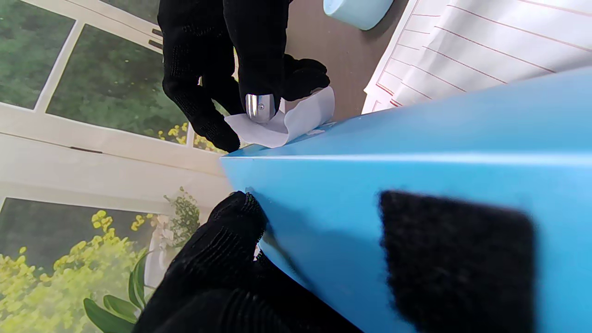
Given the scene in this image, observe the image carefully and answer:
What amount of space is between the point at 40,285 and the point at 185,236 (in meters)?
0.18

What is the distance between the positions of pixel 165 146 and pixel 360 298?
450mm

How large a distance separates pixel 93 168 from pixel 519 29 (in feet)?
1.66

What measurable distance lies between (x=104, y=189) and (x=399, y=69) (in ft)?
1.42

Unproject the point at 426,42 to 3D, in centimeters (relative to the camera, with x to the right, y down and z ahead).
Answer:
(11.7, -11.5, 21.4)

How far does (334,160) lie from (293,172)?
0.78 inches

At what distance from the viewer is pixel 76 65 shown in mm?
413

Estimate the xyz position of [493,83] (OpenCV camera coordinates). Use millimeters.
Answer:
(153, -70, 187)

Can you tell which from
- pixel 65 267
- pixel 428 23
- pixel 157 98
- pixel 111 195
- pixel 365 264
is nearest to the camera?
pixel 365 264

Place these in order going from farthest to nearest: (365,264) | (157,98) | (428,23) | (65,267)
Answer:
1. (157,98)
2. (65,267)
3. (428,23)
4. (365,264)

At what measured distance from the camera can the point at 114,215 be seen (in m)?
0.37

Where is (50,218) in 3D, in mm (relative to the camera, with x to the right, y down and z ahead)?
(-315, 55, 330)

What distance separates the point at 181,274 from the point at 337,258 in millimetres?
43

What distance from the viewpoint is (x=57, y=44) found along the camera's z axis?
1.348 ft

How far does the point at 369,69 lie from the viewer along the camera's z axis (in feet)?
1.10

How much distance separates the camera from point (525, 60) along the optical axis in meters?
0.17

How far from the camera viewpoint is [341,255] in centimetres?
7.2

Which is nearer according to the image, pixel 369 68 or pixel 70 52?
pixel 369 68

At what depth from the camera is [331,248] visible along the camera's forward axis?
0.245 ft

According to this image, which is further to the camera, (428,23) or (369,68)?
(369,68)

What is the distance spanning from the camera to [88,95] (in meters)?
0.41

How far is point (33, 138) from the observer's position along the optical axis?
0.35 m
